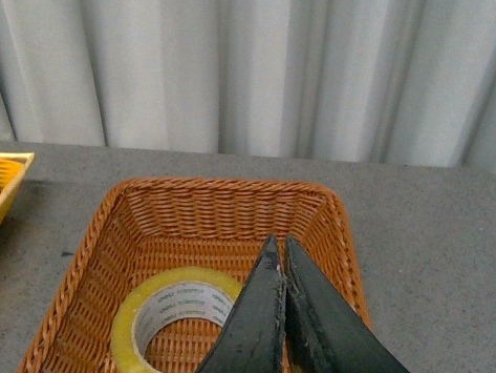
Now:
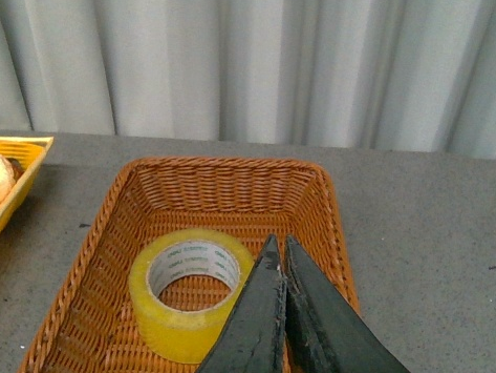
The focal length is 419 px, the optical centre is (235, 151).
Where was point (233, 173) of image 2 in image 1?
[233, 197]
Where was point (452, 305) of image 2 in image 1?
[483, 355]
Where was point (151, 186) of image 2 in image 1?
[142, 210]
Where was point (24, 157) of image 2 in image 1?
[2, 174]
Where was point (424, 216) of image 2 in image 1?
[445, 244]
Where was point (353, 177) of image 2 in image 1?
[365, 196]
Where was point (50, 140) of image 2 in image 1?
[31, 156]
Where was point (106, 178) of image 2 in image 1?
[93, 196]
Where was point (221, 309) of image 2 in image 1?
out of view
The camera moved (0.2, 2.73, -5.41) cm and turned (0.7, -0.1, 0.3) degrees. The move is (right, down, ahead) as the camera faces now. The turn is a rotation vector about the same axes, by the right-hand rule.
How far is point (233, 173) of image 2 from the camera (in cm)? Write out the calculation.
In image 1: (233, 197)
Lens distortion: small
Without the rotation = (233, 197) rotated by (-0.7, 0.1, -0.3) degrees = (234, 202)
Shift in y = 202 - 173 = 29 px
Pixels from centre = 202 - 151 = 51 px
Depth = (focal length * move down - pixels from centre * move ahead) / shift = (419 * 2.73 - 51 * (-5.41)) / 29 = (1143.87 - (-275.91)) / 29 = 1419.78 / 29 = 49.0 cm
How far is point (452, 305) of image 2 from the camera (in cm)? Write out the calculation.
In image 1: (483, 355)
Lens distortion: small
Without the rotation = (483, 355) rotated by (-0.7, 0.1, -0.3) degrees = (487, 360)
Shift in y = 360 - 305 = 55 px
Pixels from centre = 360 - 151 = 209 px
Depth = (focal length * move down - pixels from centre * move ahead) / shift = (419 * 2.73 - 209 * (-5.41)) / 55 = (1143.87 - (-1130.69)) / 55 = 2274.56 / 55 = 41.4 cm
